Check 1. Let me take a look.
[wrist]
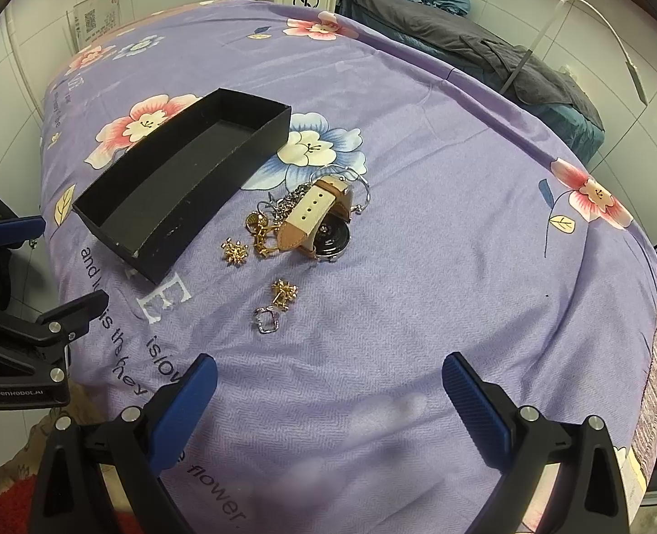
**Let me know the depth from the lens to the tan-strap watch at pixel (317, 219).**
156mm

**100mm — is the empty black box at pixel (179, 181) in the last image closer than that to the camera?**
no

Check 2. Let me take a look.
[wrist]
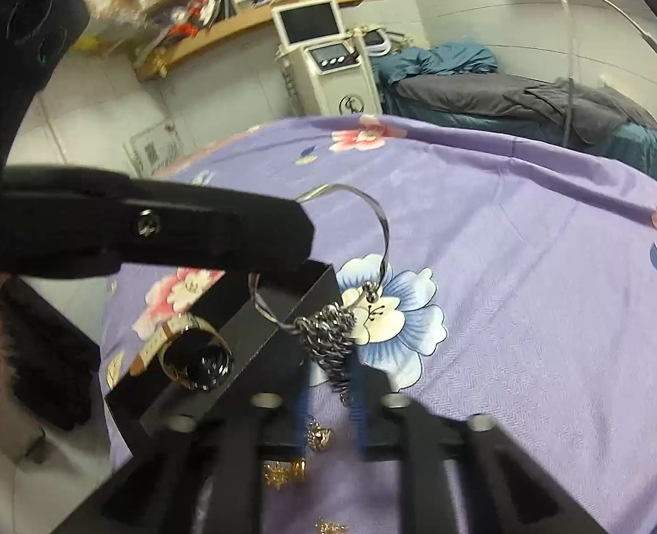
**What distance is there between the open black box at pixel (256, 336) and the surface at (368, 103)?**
1422mm

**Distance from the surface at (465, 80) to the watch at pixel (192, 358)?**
1505mm

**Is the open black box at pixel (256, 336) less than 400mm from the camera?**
yes

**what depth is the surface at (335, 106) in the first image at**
309mm

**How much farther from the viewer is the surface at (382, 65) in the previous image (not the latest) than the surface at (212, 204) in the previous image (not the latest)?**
186mm

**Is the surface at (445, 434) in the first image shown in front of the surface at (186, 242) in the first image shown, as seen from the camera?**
yes

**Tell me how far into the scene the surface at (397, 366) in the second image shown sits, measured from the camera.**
171mm

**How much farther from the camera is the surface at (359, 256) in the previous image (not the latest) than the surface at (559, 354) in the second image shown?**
79mm

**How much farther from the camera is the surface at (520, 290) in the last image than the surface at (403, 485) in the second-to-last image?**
57mm

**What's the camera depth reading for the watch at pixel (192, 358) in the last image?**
202mm

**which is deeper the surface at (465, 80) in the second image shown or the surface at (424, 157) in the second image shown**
the surface at (465, 80) in the second image shown

